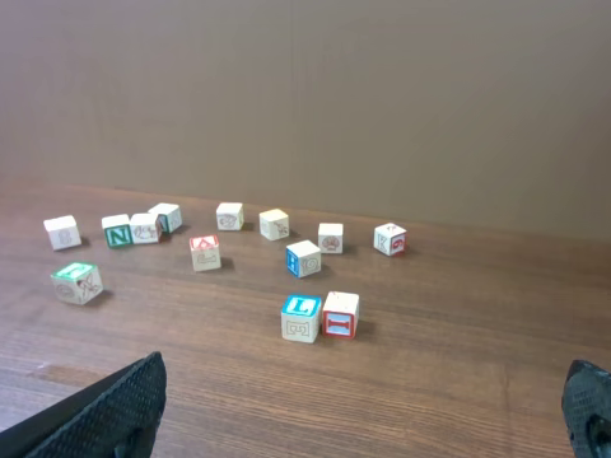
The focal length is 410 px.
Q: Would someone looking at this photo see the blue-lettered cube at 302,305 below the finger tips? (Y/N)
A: N
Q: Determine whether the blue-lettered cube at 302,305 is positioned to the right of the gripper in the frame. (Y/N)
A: N
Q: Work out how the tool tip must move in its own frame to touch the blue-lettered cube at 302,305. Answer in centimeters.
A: left by 5.9 cm / down by 15.1 cm / forward by 24.2 cm
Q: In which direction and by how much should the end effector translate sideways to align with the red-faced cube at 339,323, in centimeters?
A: left by 2.5 cm
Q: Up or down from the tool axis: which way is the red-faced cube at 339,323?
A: down
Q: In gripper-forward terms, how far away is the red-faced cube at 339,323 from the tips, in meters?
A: approximately 0.238 m
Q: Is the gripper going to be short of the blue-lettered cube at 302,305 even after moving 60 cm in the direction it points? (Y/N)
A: N
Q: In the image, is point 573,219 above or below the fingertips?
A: above
